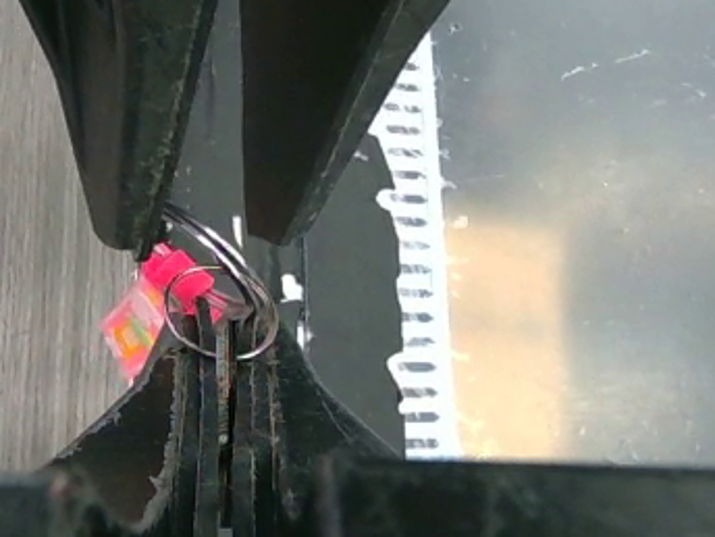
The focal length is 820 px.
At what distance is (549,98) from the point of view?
0.419 meters

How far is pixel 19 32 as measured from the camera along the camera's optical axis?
0.332 m

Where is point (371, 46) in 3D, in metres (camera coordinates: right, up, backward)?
(0.002, 0.030, -0.110)

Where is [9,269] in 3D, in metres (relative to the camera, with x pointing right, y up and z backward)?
(-0.139, -0.001, -0.311)

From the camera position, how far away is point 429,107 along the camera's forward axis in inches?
15.50

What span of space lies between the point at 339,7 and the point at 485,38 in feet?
1.041

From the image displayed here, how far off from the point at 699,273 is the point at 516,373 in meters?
0.117

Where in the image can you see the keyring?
(138, 321)

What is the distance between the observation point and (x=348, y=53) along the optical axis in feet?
0.372

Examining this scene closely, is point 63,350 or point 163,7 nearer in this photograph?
point 163,7

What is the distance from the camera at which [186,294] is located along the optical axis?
14.8 centimetres

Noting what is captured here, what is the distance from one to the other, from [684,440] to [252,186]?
1.066 ft

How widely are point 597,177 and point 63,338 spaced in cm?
26.6

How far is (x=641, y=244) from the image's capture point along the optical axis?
41.8 centimetres

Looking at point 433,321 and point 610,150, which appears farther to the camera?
point 610,150

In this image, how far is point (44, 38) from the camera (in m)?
0.114

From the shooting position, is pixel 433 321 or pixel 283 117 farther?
pixel 433 321

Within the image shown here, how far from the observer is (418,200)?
1.248ft
